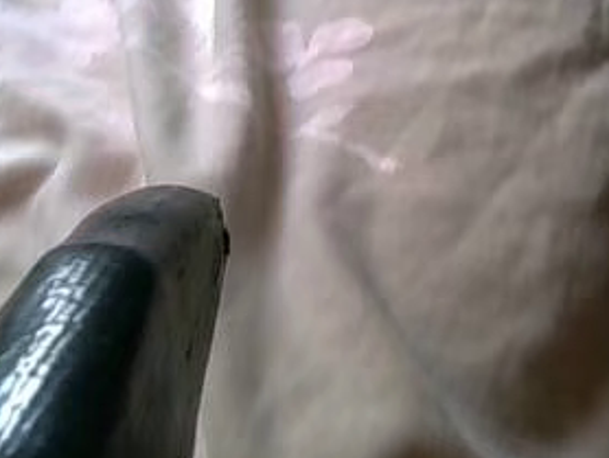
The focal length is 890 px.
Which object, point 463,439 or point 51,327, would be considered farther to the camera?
point 463,439

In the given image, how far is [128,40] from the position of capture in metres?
0.241

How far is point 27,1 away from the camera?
264 mm

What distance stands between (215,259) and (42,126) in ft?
0.449

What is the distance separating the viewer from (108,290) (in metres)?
0.071

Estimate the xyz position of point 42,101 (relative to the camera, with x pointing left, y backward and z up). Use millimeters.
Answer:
(67, -234, 33)

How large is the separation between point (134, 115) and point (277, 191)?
46 mm

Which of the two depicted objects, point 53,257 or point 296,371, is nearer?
point 53,257

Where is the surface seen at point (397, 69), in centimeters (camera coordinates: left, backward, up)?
(-2.4, -22.0, 4.1)

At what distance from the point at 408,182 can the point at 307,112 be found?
34mm

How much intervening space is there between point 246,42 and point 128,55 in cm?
3.2

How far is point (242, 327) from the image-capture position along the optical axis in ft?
0.582

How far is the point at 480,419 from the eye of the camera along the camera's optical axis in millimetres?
164

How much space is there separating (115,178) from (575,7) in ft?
0.418

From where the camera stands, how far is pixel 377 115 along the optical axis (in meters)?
0.211

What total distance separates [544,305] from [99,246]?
4.83 inches

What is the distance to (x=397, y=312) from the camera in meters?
0.177

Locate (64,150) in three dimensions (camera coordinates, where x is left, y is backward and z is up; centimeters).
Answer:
(5.8, -22.1, 1.9)

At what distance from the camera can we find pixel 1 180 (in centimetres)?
22.0

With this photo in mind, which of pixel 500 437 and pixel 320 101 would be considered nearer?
pixel 500 437

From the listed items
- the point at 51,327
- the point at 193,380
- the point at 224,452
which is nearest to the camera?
the point at 51,327

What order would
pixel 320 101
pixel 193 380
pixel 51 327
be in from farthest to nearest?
pixel 320 101
pixel 193 380
pixel 51 327

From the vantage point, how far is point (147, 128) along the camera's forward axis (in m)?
0.218
